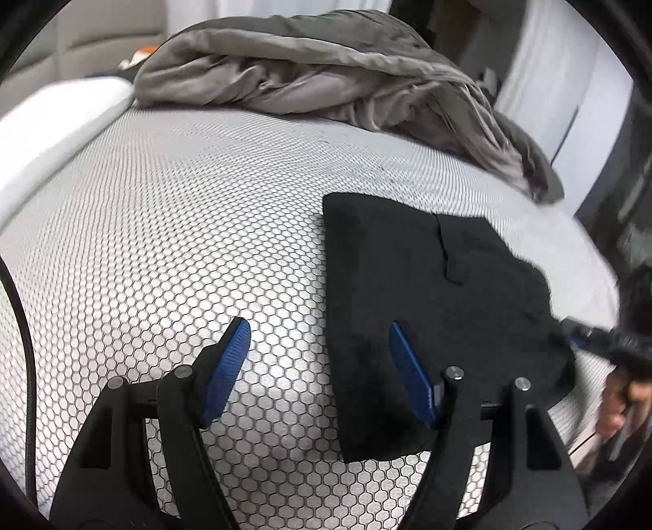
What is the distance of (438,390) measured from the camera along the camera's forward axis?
6.7 cm

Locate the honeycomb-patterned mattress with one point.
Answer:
(183, 228)

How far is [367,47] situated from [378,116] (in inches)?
7.90

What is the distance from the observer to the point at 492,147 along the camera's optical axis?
0.569 m

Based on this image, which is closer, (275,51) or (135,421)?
(135,421)

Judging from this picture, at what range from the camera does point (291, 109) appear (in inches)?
21.58

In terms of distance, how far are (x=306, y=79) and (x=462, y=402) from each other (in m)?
0.659

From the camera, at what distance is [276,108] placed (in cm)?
54.5

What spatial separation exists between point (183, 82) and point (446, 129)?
2.471 ft

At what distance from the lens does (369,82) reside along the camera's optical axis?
1.674 feet

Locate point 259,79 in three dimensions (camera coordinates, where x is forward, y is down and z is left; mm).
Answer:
(500, -459, 151)

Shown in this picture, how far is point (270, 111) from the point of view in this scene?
552mm

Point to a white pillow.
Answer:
(53, 122)

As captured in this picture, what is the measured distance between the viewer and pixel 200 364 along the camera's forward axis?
73 millimetres

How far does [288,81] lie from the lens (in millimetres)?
514

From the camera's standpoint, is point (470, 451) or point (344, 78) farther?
point (344, 78)

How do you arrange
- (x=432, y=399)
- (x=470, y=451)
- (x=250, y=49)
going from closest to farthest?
(x=470, y=451)
(x=432, y=399)
(x=250, y=49)

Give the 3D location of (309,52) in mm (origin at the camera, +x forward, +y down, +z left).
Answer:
(436, -485, 23)

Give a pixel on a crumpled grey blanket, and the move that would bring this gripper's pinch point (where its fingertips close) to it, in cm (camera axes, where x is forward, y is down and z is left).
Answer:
(326, 78), offset (36.1, -47.9, -1.8)

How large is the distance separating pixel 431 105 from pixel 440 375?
734mm
